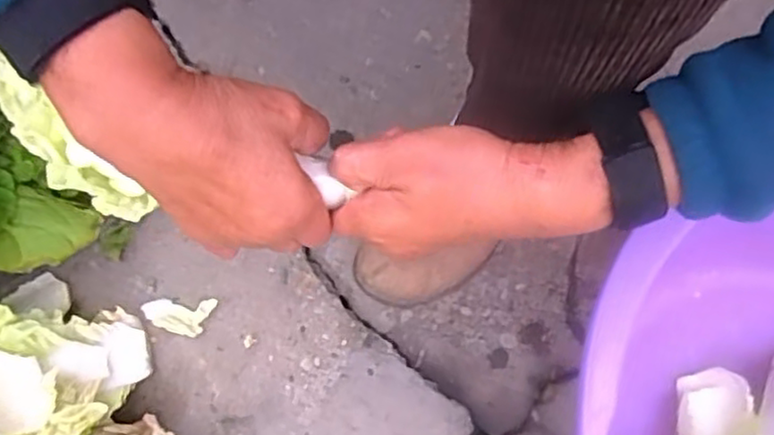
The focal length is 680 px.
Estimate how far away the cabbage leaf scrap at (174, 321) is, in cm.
57.7
